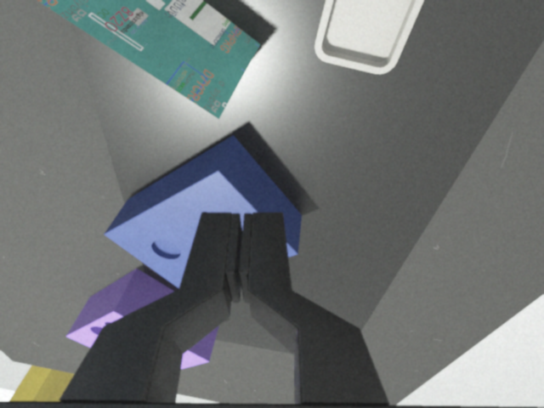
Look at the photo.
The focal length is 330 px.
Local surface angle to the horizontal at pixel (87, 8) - 75 degrees
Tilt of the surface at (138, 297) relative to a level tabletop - 90 degrees
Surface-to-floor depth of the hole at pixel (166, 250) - 6 millimetres
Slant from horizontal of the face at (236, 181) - 90 degrees
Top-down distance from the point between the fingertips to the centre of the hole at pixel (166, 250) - 189 millimetres
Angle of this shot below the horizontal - 46 degrees
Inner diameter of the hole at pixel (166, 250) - 27 millimetres
